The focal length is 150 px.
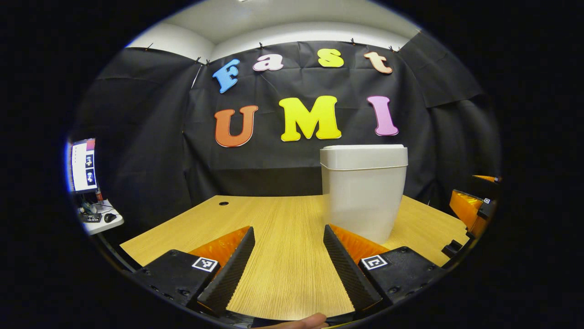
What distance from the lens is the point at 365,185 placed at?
251 millimetres

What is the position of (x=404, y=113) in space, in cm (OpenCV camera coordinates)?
(71.6, -40.5, 64.2)

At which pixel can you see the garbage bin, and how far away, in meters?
(363, 192), 0.255 meters

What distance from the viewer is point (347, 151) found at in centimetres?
24.1

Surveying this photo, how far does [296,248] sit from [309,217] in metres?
0.195

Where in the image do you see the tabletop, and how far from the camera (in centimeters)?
(274, 219), 51.1 centimeters

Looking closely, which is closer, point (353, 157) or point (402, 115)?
point (353, 157)

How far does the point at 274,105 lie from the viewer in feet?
2.505

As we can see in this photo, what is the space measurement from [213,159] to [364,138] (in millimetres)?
876

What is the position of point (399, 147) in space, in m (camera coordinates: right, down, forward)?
(0.217, -0.051, 0.229)

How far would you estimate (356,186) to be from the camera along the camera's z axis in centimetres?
25.4

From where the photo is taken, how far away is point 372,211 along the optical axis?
26.3cm

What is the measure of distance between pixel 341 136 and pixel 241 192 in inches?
26.05

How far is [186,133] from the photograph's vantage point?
2.547 feet

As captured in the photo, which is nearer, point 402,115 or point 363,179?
point 363,179

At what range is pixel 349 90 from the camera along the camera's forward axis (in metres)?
0.719

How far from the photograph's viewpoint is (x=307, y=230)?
1.393 feet

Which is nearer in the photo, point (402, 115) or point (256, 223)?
point (256, 223)

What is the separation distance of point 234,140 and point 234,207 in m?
0.424
